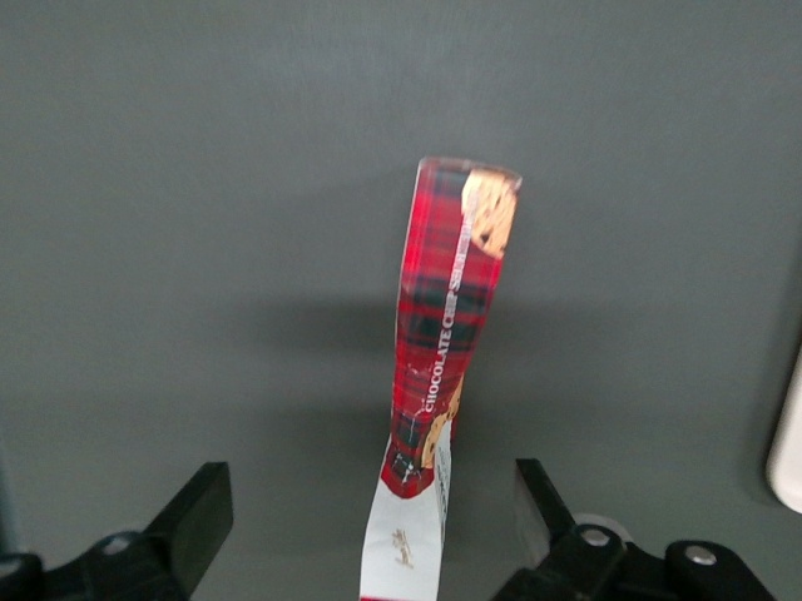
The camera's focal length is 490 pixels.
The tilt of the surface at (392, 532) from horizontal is 25°.
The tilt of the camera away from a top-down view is 15°.
